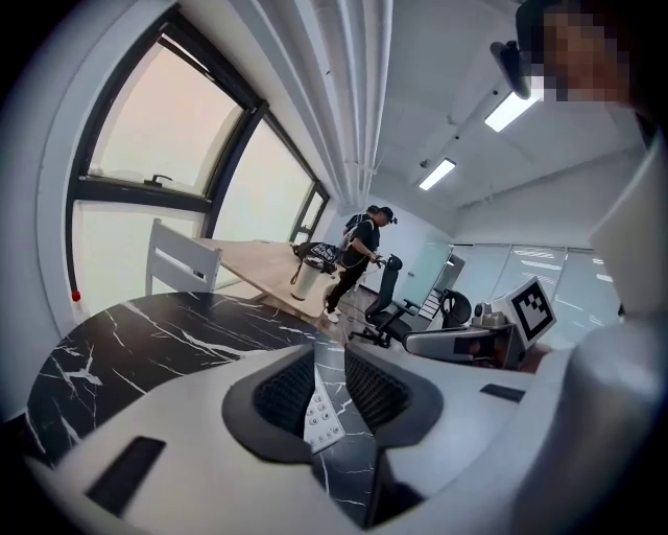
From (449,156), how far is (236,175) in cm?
338.9

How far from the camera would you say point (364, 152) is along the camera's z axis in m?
1.454

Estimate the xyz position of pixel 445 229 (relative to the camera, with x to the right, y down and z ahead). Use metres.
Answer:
(3.131, -1.020, 3.679)

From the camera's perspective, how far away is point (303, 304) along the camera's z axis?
642 millimetres

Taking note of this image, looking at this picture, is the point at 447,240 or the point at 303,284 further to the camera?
the point at 447,240

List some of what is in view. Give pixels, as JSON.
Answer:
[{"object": "keypad", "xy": [319, 415]}, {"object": "white chair", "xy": [179, 269]}]

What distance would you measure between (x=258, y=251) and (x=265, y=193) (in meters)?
0.873

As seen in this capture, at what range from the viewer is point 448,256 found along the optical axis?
3661mm

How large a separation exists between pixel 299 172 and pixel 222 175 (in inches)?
49.98

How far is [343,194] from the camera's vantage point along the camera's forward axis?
3.255 metres

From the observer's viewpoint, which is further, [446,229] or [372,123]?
[446,229]

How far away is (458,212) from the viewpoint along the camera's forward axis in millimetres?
3549

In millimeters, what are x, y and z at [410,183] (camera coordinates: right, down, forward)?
(2176, -2249, 3694)

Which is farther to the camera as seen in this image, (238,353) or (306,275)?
(306,275)

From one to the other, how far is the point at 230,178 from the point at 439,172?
2975 mm

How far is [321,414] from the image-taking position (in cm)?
23.5

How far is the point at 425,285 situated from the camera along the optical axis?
12.799 feet

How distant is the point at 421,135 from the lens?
2.017m
